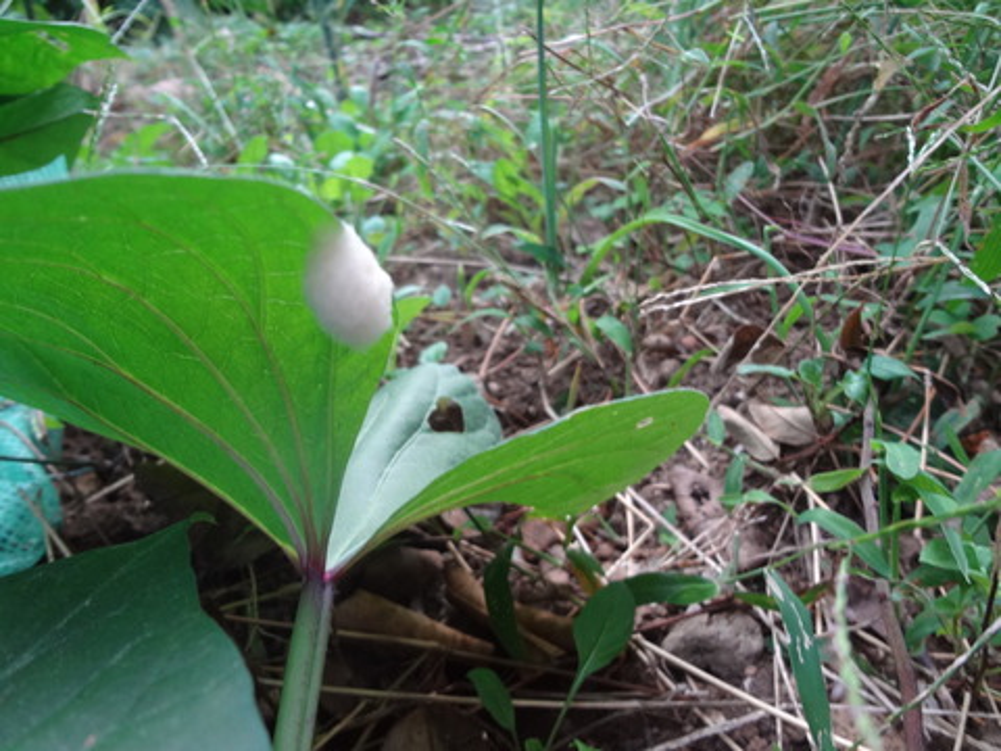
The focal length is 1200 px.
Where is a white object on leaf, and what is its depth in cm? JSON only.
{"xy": [349, 288], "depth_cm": 24.8}
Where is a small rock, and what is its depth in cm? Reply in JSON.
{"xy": [718, 643], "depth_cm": 33.2}
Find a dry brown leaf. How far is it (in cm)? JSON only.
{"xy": [401, 622], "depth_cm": 33.5}
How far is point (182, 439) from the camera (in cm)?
29.2
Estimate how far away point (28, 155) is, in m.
0.393
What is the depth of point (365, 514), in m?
0.312
